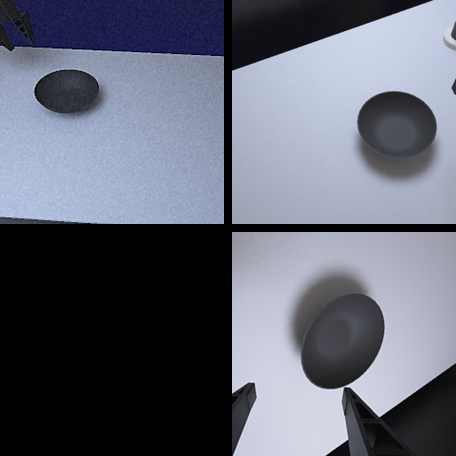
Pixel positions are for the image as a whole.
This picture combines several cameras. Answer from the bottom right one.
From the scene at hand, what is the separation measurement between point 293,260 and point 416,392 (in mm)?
821

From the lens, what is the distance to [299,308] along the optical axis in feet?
0.848

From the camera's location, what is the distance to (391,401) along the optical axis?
1.976 feet

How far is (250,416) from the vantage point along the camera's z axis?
0.275 metres

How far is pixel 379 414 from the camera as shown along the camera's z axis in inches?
23.11

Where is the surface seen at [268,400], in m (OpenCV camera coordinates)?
(-0.149, 0.112, 0.287)

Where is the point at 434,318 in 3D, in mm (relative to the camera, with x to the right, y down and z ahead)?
(266, -77, 546)

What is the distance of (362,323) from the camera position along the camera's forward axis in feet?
1.119

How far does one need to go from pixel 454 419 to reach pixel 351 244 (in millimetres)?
764

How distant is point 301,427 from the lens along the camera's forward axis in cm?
37.3

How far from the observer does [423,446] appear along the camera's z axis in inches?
24.94

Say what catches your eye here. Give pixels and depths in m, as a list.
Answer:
- bowl (342, 341): 0.342 m

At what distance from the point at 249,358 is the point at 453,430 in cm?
77.3

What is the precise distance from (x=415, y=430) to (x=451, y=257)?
1.969ft

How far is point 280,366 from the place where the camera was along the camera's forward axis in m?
0.276
